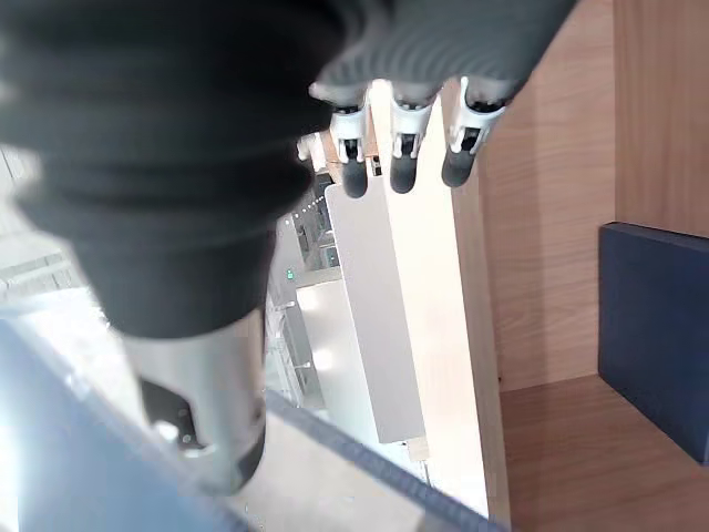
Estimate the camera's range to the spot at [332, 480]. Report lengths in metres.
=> 0.091 m
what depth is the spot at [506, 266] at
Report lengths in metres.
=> 0.469 m
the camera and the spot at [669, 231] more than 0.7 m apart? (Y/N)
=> N
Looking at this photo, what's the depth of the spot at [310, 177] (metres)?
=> 0.066 m
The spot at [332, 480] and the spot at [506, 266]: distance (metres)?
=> 0.447 m
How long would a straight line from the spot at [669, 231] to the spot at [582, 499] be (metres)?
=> 0.290 m
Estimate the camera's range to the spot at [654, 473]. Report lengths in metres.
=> 0.340 m
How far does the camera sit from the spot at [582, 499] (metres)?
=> 0.338 m
